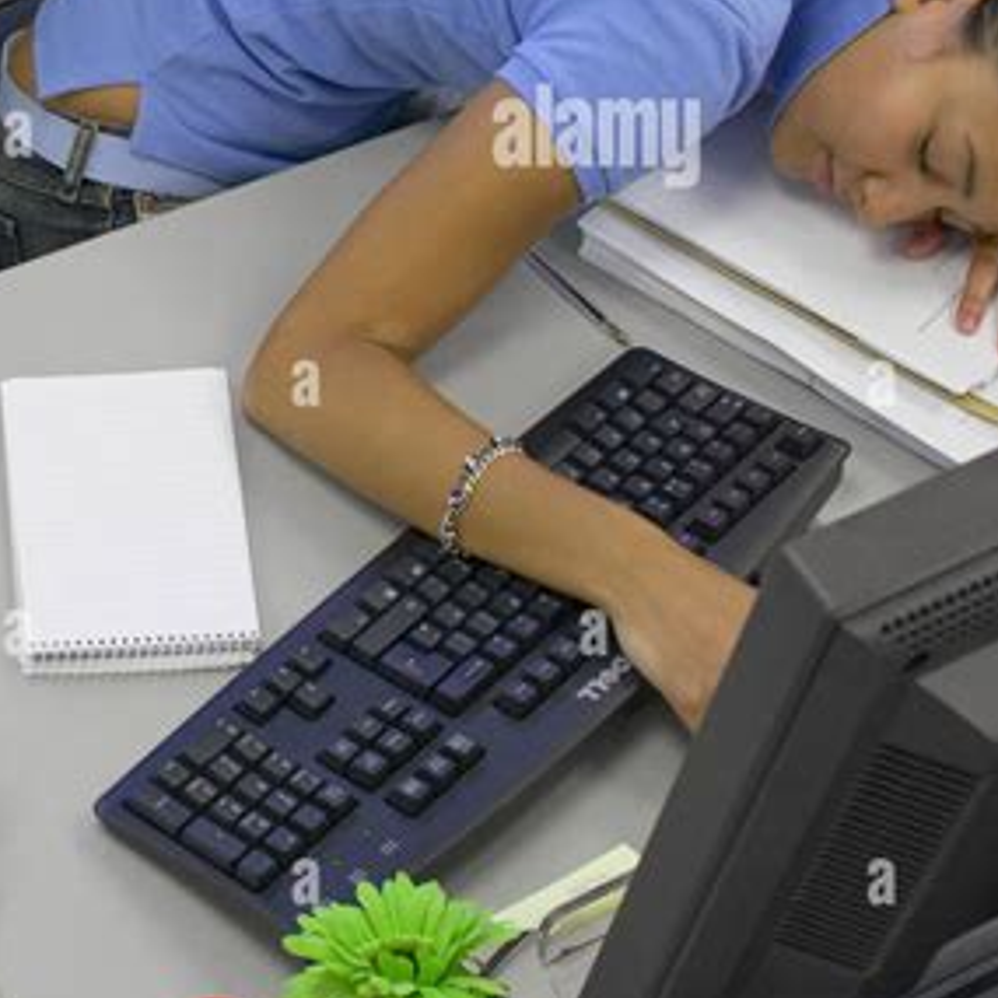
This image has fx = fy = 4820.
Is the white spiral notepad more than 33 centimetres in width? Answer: no
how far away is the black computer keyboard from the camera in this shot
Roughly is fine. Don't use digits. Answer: two hundred forty-eight centimetres
